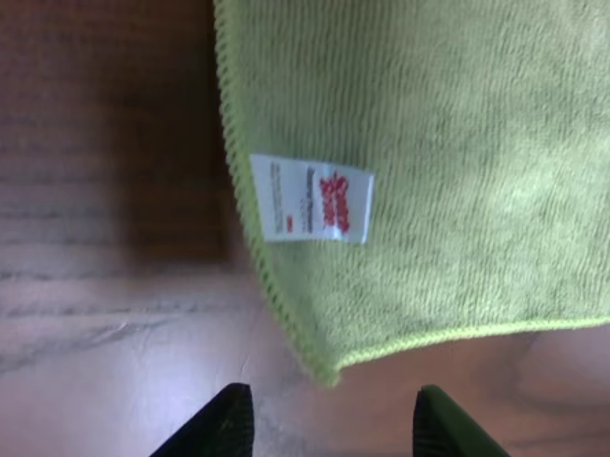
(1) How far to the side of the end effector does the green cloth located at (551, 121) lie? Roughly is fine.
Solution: right by 0.07 metres
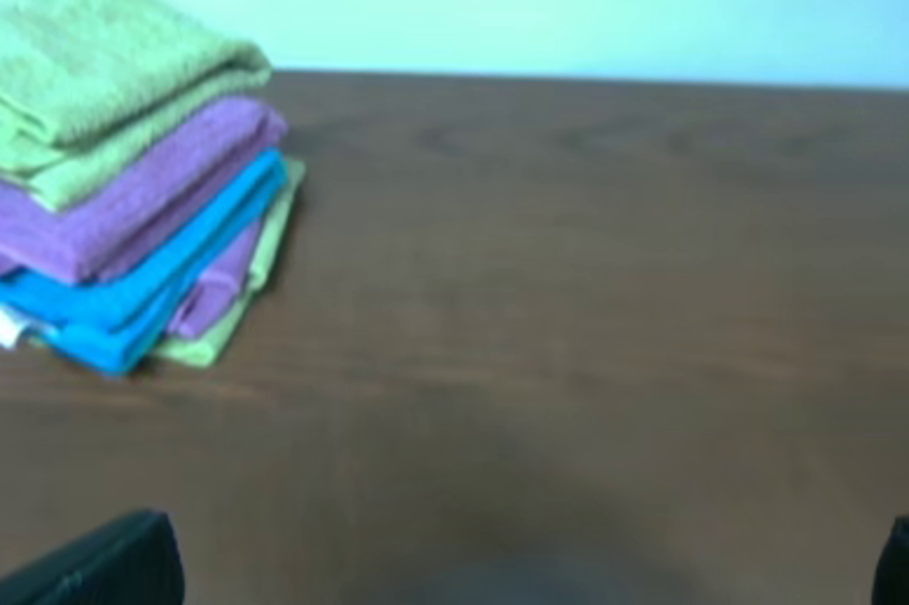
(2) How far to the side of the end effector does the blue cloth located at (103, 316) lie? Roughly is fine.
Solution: left by 0.20 metres
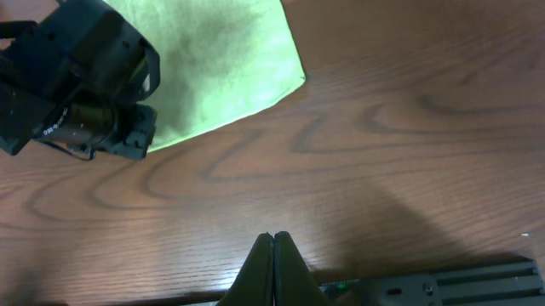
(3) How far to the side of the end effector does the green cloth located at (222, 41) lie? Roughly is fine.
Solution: left by 0.07 metres
